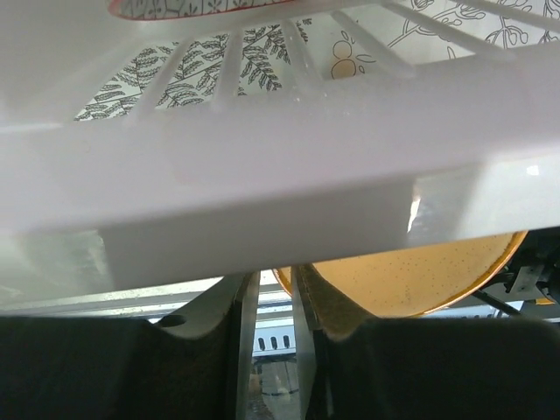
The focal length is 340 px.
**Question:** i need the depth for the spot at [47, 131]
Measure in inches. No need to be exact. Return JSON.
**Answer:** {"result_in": 3}

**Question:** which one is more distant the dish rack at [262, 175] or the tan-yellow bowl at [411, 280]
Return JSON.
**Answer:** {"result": "tan-yellow bowl"}

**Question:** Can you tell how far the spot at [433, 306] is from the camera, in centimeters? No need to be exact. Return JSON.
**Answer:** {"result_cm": 17}

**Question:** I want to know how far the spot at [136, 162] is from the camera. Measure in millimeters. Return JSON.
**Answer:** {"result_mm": 69}

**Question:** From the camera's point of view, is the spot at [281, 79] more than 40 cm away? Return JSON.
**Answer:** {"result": false}

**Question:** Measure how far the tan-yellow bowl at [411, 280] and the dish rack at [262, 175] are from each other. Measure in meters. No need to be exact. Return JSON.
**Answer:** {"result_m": 0.14}

